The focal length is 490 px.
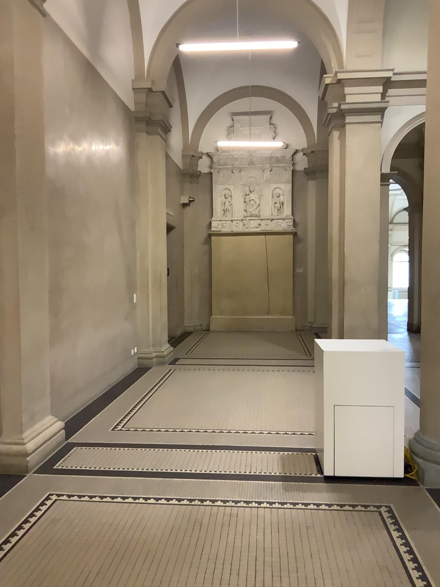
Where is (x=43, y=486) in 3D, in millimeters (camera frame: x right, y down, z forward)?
(-1315, 1490, 3660)

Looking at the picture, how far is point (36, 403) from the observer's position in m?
4.27

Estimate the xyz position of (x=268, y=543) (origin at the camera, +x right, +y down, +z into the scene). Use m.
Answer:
(0.29, 1.50, 2.87)

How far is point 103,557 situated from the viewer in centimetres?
275

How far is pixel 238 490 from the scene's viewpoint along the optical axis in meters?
3.56

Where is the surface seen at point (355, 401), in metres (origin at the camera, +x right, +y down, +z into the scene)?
(1.04, 0.87, 3.72)

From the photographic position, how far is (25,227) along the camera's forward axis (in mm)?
3994

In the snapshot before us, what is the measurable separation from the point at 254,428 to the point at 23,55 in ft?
13.0

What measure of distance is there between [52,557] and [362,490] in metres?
2.14

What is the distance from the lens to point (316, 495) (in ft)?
11.4

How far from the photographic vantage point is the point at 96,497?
137 inches

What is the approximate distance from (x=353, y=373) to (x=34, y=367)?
2.65m

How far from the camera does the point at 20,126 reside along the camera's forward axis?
13.0 ft

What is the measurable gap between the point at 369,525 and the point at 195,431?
6.99ft

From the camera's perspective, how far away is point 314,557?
274 centimetres

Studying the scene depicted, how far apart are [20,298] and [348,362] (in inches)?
105

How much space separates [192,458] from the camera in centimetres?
418

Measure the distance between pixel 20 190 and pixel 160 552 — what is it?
9.44 feet
